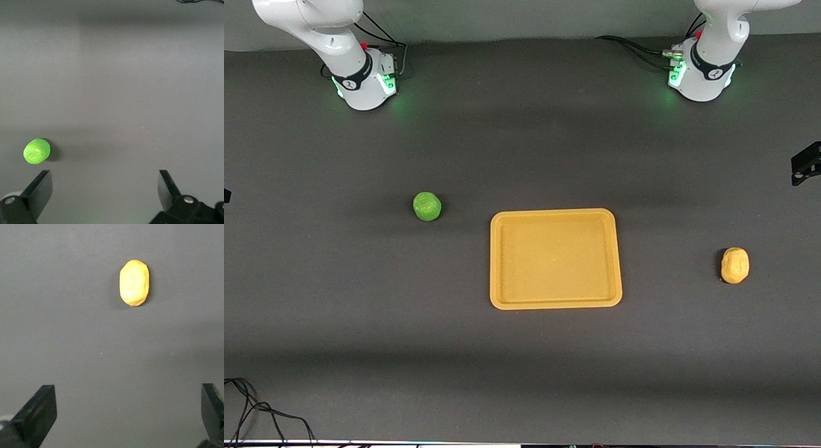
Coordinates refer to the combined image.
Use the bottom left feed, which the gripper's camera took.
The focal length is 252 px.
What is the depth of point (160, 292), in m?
0.55
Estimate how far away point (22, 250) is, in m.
0.54
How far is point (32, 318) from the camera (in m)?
0.56
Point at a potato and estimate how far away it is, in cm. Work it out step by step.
Position in the image: (134, 282)
Opposite edges: (134, 259), (134, 305)
Span in pixels = 305 - 259 = 46 px
Actual span ≈ 9.4 cm
Depth = focal length · actual span / span in pixels = 252 · 9.4 / 46 = 51.5 cm
